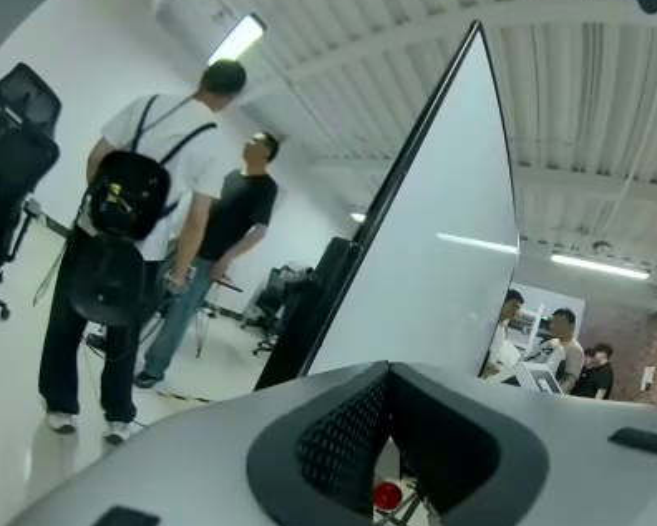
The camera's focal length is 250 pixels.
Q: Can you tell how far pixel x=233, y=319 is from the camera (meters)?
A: ~4.149m
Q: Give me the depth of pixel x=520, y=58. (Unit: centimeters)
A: ~107.4cm
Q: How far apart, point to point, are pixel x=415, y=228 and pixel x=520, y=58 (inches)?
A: ~76.9in
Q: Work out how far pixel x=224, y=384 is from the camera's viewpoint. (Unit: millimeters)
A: ~2170mm
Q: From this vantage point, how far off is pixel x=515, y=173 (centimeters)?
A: ~204.5cm
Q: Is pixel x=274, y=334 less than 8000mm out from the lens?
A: yep
